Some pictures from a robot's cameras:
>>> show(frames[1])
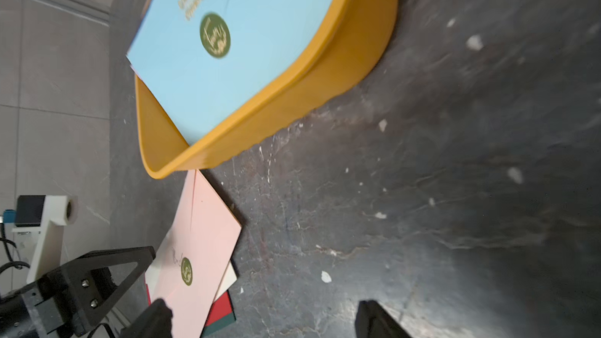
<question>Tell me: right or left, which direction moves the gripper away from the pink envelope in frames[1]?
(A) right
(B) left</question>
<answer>A</answer>
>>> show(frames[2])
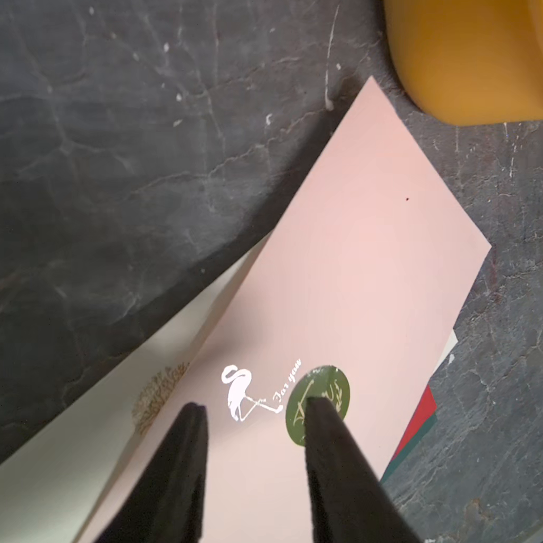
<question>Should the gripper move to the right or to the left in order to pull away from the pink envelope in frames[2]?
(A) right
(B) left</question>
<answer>B</answer>
